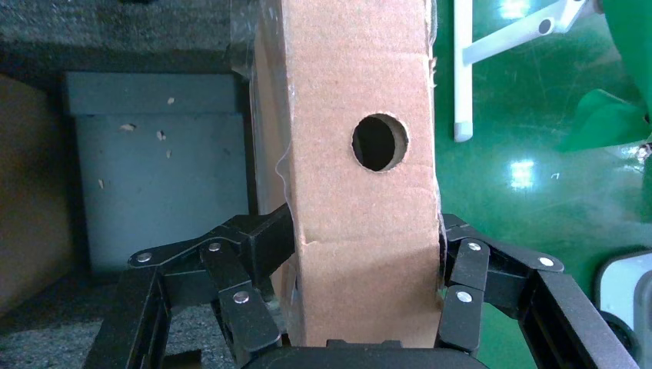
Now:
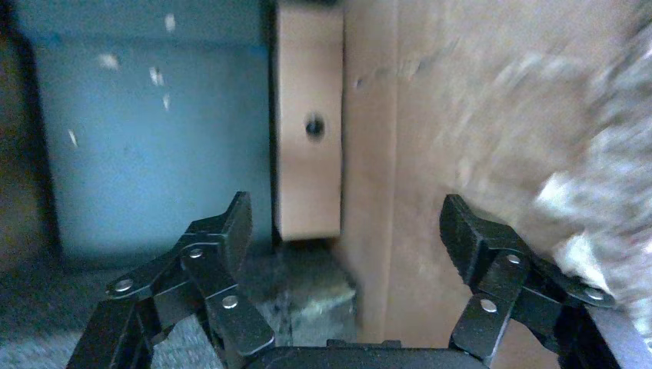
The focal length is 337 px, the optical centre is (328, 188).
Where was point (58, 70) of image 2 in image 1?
[92, 136]
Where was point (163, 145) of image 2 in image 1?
[166, 185]
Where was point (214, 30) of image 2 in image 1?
[202, 102]
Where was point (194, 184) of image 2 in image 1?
[190, 214]
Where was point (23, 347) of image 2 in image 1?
[74, 329]
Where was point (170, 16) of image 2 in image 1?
[171, 99]
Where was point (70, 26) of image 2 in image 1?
[101, 107]
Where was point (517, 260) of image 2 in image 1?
on the gripper
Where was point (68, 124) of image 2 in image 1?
[97, 173]
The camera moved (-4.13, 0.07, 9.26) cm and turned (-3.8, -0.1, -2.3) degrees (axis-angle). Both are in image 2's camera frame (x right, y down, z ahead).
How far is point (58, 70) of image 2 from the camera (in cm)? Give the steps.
Same point in image 1: (92, 136)
Lens distortion: small
Corrected for the turn = (92, 136) rotated by (3.8, 0.1, 2.3) degrees = (92, 103)
Parallax in x = 92 - 58 = 34 px
Pixels from centre = 92 - 328 = -236 px
Depth = (focal length * move right - pixels from centre * move ahead) / parallax = (337 * (-4.13) - (-236) * 9.26) / 34 = (-1391.81 - (-2185.36)) / 34 = 793.55 / 34 = 23.3 cm
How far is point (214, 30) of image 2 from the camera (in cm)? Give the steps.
Same point in image 1: (202, 102)
Lens distortion: small
Corrected for the turn = (202, 102) rotated by (3.8, 0.1, 2.3) degrees = (204, 73)
Parallax in y = 73 - 30 = 43 px
Pixels from centre = 73 - 188 = -115 px
Depth = (focal length * move down - pixels from centre * move ahead) / parallax = (337 * 0.07 - (-115) * 9.26) / 43 = (23.59 - (-1064.9)) / 43 = 1088.49 / 43 = 25.3 cm
